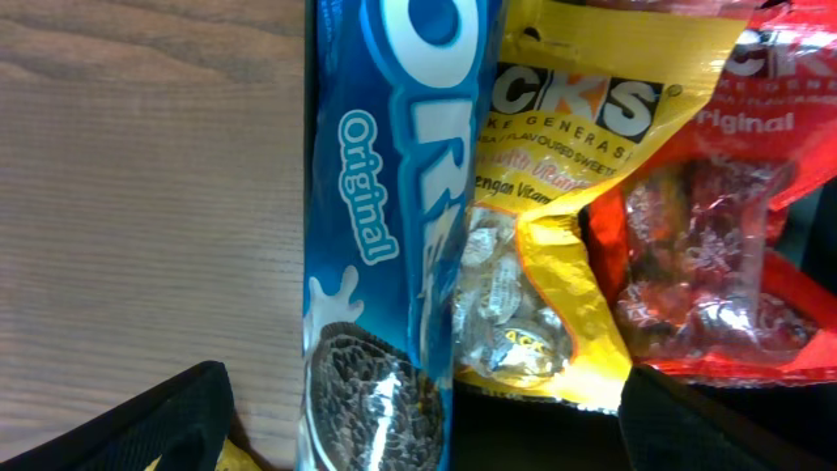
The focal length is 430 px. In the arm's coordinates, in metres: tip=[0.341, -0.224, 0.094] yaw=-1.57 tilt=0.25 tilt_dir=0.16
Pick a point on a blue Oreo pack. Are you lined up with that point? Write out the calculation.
Blue Oreo pack: pixel (406, 51)
Spot straight below the gripper: (419, 360)
Error right in the image ≈ -0.004 m
Error up in the image ≈ 0.072 m
Image right, in the arm's axes = (cos(yaw), sin(yaw)) = (cos(-1.57), sin(-1.57)) = (0.001, -1.000)
Image up, in the arm's axes = (-sin(yaw), cos(yaw)) = (1.000, 0.001)
Move = error right × image right + error up × image up = -0.004 × (0.001, -1.000) + 0.072 × (1.000, 0.001) = (0.072, 0.004) m
Goal = tip + move = (0.341, -0.224) + (0.072, 0.004) = (0.413, -0.220) m
Length of the move = √(0.072² + 0.004²) = 0.072 m
Lined up (within 0.02 m)? 0.072 ≥ 0.02, so no
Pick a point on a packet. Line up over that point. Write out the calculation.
Packet: pixel (591, 100)
Spot straight below the gripper: (419, 360)
Error right in the image ≈ 0.049 m
Error up in the image ≈ 0.066 m
Image right, in the arm's axes = (cos(yaw), sin(yaw)) = (cos(-1.57), sin(-1.57)) = (0.001, -1.000)
Image up, in the arm's axes = (-sin(yaw), cos(yaw)) = (1.000, 0.001)
Move = error right × image right + error up × image up = 0.049 × (0.001, -1.000) + 0.066 × (1.000, 0.001) = (0.066, -0.049) m
Goal = tip + move = (0.341, -0.224) + (0.066, -0.049) = (0.407, -0.273) m
Length of the move = √(0.066² + (-0.049)²) = 0.082 m
Lined up to begin with (within 0.02 m)? 0.082 ≥ 0.02, so no
